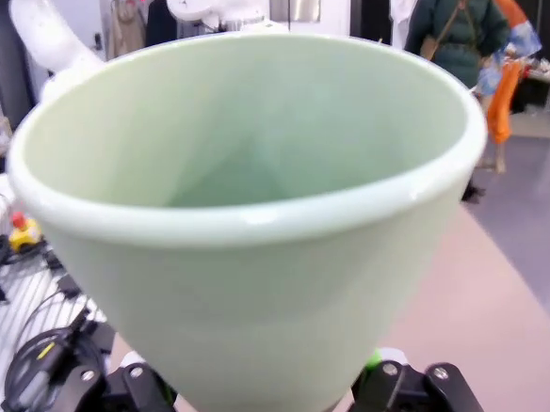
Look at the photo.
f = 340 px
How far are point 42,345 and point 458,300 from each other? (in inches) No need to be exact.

27 in

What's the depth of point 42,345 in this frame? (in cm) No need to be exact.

48 cm

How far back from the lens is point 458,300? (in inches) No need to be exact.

16 in

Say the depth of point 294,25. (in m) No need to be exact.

3.57 m

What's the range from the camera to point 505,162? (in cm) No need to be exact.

264 cm

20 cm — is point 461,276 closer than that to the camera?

nope

